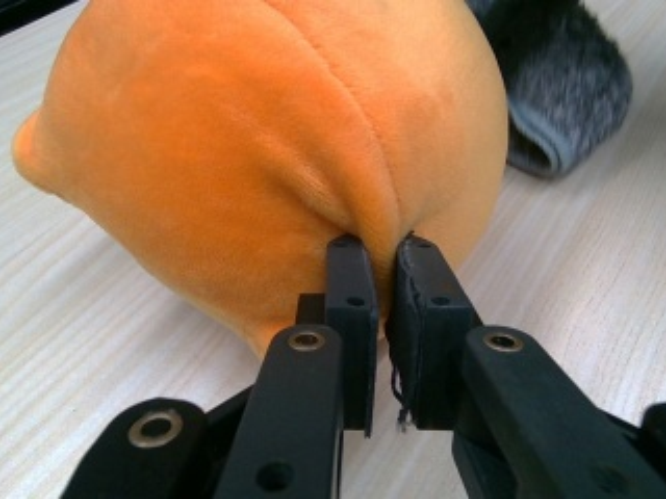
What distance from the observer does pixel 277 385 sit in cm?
6.1

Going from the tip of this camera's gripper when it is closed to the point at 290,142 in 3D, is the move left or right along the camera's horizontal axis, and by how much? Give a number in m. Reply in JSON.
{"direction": "left", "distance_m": 0.019}

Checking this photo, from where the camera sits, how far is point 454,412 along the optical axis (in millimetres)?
75

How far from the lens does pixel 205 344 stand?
0.529ft

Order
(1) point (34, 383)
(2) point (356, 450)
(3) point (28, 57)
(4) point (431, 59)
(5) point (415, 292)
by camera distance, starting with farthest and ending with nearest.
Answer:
(3) point (28, 57), (1) point (34, 383), (2) point (356, 450), (4) point (431, 59), (5) point (415, 292)

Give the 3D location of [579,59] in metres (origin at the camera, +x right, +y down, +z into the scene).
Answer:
(0.093, -0.071, 0.167)

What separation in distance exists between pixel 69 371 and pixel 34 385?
12 millimetres

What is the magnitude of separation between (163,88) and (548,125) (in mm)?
143

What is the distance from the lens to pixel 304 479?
0.05 m

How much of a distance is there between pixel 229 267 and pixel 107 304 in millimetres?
107

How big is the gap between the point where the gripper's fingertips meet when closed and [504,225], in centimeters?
9.2

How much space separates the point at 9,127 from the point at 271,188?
0.836 ft

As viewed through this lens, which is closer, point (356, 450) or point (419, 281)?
point (419, 281)

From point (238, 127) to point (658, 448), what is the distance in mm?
80

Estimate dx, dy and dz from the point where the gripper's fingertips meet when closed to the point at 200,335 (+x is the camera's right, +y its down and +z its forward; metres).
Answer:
(-0.059, 0.024, 0.050)

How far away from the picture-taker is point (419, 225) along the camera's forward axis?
0.10 m

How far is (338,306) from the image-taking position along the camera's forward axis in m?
0.07

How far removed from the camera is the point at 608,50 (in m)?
0.17

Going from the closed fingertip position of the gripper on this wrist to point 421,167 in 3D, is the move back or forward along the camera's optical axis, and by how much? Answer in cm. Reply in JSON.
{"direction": "back", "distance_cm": 2.5}

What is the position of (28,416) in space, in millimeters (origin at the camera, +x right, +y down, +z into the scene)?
(-101, 56, 151)

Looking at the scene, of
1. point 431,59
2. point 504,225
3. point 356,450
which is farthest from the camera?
point 504,225

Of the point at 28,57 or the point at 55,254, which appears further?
the point at 28,57

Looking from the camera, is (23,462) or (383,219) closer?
(383,219)

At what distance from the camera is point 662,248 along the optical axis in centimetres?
16.7

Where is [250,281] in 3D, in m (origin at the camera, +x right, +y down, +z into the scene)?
(-0.017, 0.007, 0.094)

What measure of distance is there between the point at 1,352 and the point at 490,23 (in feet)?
0.73

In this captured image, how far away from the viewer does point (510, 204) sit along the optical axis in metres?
0.19
